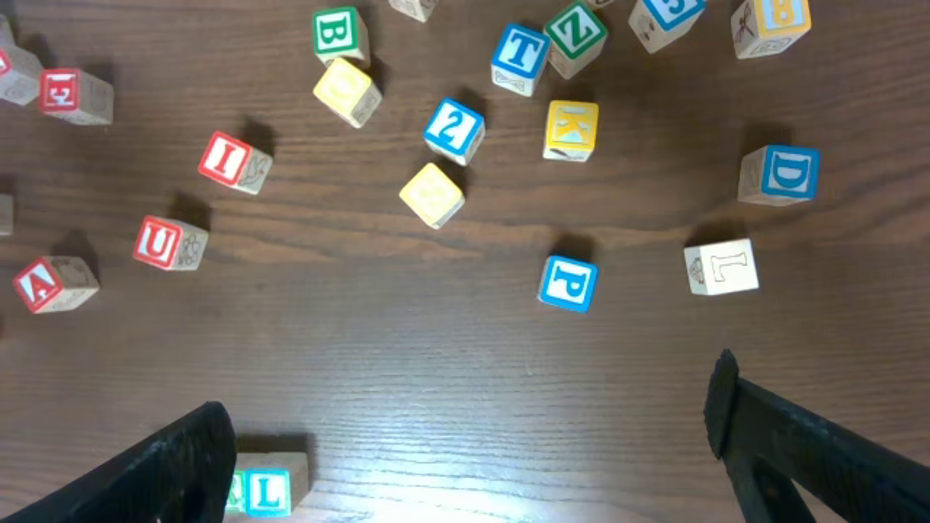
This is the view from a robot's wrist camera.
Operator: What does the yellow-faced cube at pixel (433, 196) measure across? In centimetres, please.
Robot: 3.4
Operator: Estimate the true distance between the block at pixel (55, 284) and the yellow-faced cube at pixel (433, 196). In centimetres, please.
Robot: 27.1
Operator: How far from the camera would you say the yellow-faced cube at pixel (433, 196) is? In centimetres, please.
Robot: 30.2
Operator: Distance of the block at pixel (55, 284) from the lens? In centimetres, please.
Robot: 32.5
